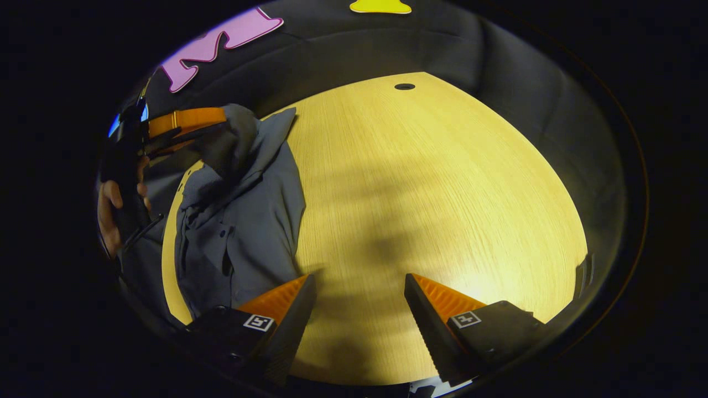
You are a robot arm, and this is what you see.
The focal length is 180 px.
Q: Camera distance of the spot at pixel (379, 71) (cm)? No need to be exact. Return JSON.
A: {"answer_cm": 40}
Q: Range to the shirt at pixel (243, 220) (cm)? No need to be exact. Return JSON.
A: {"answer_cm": 26}
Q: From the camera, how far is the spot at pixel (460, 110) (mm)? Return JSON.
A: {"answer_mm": 268}
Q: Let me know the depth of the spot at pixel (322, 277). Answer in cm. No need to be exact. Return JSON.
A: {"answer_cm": 19}
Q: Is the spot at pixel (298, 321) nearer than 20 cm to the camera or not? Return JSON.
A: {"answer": true}
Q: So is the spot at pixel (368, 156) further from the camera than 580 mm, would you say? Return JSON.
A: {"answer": false}
